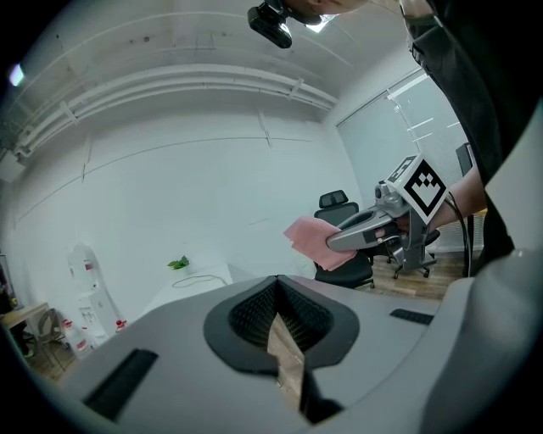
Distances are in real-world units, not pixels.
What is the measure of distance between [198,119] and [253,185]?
46.34 inches

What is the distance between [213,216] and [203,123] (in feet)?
4.035

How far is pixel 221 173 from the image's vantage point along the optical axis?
134.9 cm

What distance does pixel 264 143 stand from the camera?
64.41 inches

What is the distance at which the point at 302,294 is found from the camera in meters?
0.079

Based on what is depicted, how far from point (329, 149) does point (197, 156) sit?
7.511ft

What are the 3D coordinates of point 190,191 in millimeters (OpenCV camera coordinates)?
(-868, -257, 1192)

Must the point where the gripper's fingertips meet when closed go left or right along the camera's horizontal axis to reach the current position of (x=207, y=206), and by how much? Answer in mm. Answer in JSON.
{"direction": "left", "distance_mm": 700}

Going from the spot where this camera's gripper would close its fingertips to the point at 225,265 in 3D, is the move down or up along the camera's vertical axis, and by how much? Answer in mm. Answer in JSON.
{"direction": "down", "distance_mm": 431}

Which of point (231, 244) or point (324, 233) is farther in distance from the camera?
point (231, 244)

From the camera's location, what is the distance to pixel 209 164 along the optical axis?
1306mm

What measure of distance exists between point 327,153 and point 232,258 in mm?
2383

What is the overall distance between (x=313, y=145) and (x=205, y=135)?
1730 millimetres

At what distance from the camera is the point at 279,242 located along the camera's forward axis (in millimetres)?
1548

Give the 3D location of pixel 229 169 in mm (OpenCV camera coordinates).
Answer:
(-511, -543, 1397)

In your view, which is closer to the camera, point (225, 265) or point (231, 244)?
point (225, 265)

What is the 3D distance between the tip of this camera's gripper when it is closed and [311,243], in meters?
0.113

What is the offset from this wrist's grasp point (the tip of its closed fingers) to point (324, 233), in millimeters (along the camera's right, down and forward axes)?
(75, -24, 89)

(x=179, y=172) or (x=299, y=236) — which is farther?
(x=179, y=172)

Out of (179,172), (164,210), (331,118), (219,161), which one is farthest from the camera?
(331,118)

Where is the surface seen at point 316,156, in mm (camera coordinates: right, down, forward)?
(732, -1024, 2032)

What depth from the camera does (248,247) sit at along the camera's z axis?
1.379 m

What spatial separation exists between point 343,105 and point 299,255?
2.683 m

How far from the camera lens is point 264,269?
4.664ft

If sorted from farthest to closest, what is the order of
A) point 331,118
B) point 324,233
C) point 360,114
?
point 331,118, point 360,114, point 324,233

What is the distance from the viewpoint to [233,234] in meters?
1.332

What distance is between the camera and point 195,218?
1189 mm
